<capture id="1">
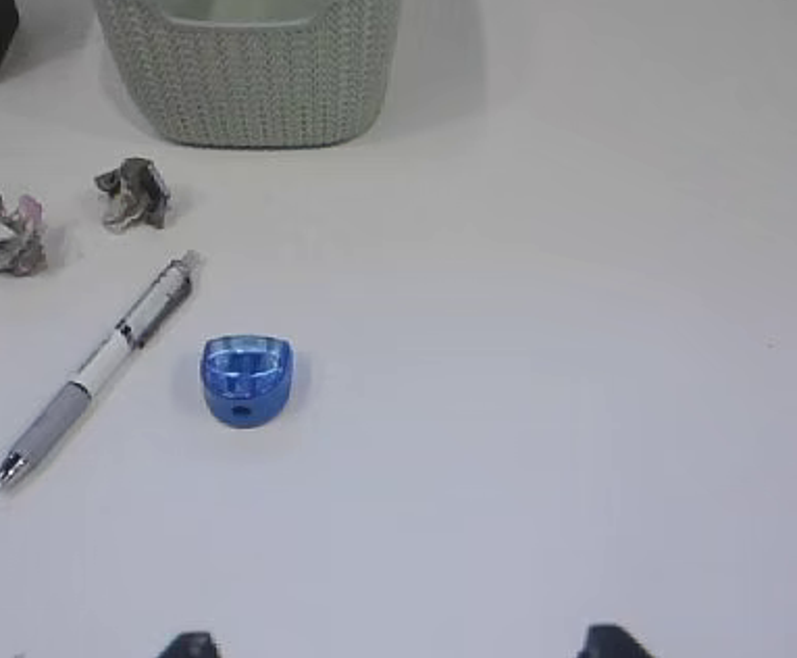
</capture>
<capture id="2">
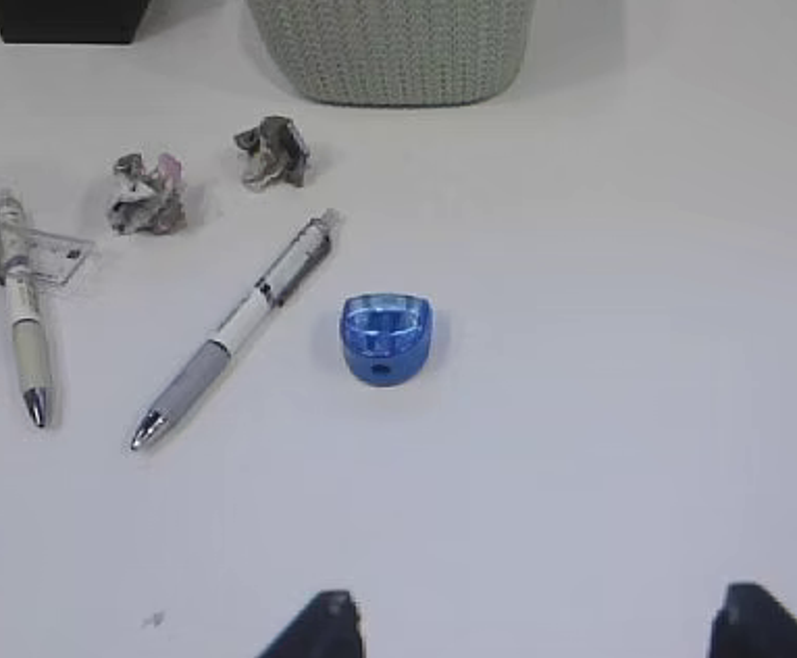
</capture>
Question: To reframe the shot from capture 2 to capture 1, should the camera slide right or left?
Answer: right

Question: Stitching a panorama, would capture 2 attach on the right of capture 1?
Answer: no

